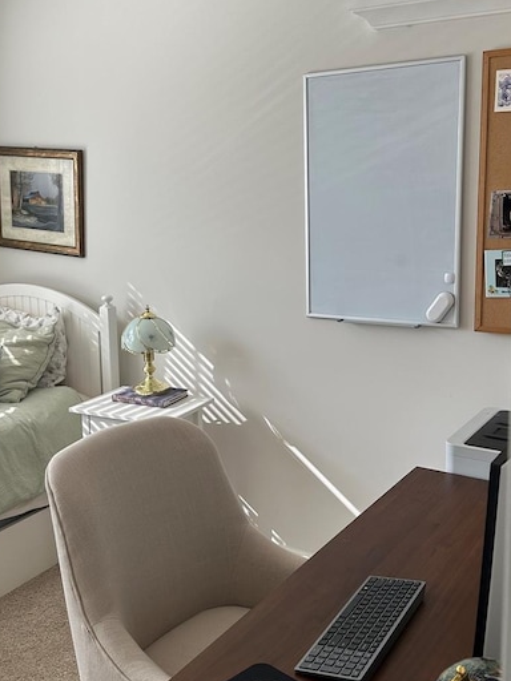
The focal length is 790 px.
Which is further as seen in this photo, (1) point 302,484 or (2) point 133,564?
(1) point 302,484

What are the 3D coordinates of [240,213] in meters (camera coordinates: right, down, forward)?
(-0.06, -0.53, 3.28)

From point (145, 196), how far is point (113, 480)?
200 centimetres

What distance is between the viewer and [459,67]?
267 cm

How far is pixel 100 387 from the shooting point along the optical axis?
381 centimetres

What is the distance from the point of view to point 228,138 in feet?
10.6

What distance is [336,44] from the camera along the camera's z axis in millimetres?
2927

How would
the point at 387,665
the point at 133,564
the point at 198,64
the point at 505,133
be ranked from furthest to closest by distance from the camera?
the point at 198,64
the point at 505,133
the point at 133,564
the point at 387,665

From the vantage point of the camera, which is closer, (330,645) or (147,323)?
(330,645)

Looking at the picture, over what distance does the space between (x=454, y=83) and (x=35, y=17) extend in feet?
7.05

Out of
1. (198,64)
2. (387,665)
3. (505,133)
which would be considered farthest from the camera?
(198,64)

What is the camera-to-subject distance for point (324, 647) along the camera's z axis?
1350 millimetres

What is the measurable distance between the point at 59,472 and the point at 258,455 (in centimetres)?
178

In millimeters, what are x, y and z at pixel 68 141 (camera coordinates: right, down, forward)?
(-896, -953, 3746)

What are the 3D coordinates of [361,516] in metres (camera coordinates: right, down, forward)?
(0.25, 0.41, 1.88)

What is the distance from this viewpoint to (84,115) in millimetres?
3661

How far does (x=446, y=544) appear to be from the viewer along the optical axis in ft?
5.62

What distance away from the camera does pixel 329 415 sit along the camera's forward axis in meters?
3.20

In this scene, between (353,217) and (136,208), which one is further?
(136,208)

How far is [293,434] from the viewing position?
10.9 ft

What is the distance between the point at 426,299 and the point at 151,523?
146 centimetres

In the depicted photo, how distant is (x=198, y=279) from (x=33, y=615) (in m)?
1.51

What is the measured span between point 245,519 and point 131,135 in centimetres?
209
